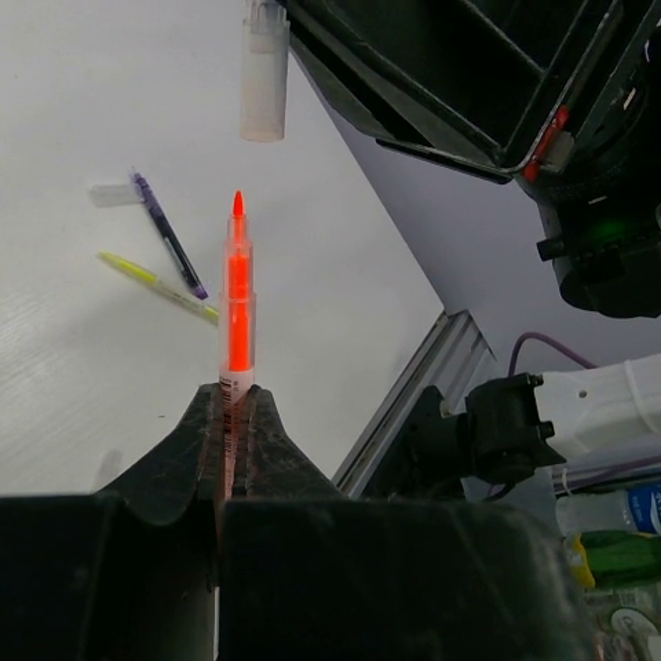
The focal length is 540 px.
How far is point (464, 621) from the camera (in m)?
0.029
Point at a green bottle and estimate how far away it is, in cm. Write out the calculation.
Location: (632, 558)
Endpoints: (631, 532), (631, 585)
Size in pixels = 585 − 532 = 53 px
Actual size ≈ 6.3 cm
Distance from the camera = focal length × actual size / size in pixels = 540 × 6.3 / 53 = 64.2 cm
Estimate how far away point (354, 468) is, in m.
0.500
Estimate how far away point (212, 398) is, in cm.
13.1
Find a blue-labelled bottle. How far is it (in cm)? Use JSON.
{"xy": [656, 506], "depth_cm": 67.1}
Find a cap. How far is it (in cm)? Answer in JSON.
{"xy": [263, 76], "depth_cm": 11.0}
